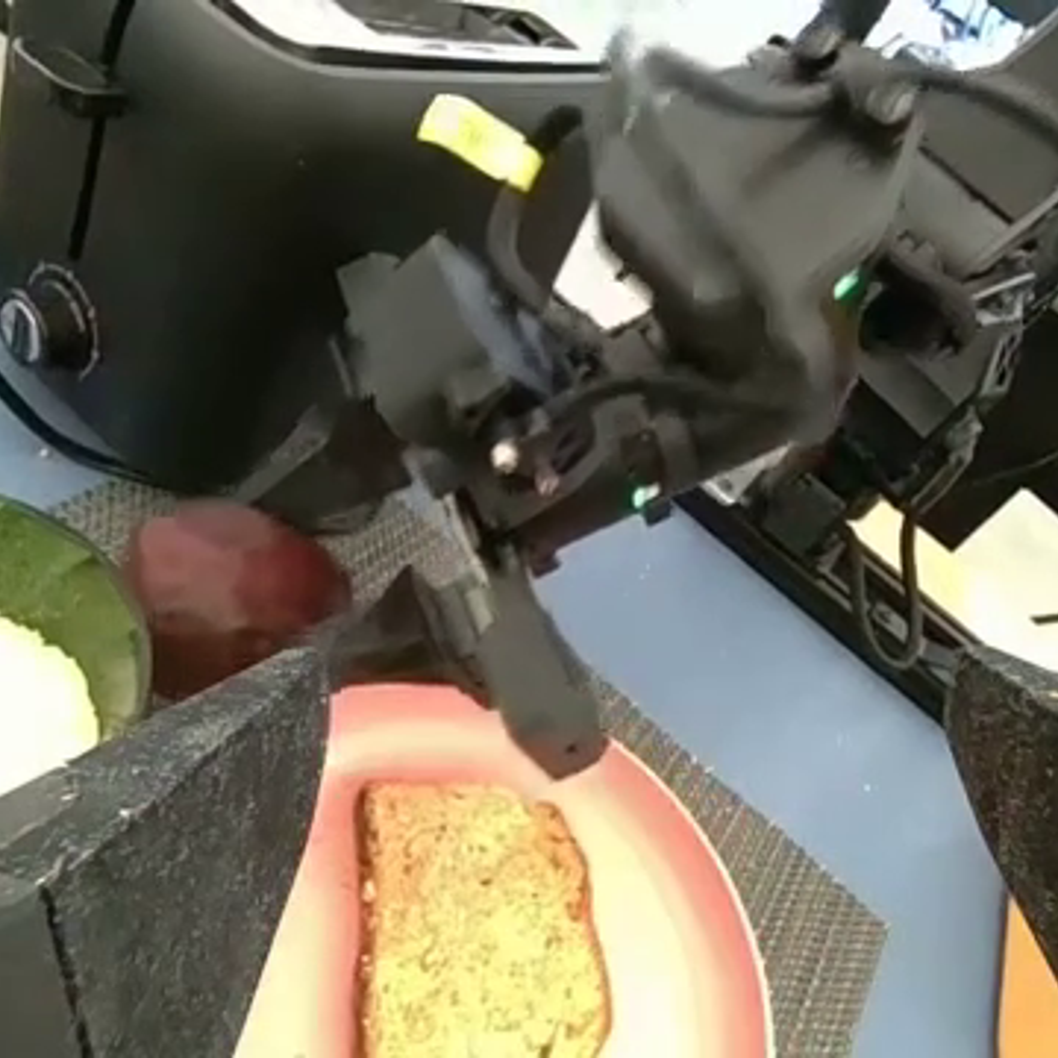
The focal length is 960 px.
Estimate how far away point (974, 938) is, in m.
0.422
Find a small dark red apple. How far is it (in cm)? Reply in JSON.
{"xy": [242, 586], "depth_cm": 30.2}
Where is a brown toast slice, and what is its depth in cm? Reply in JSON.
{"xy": [483, 985], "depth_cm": 28.9}
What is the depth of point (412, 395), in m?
0.244
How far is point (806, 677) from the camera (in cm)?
49.5
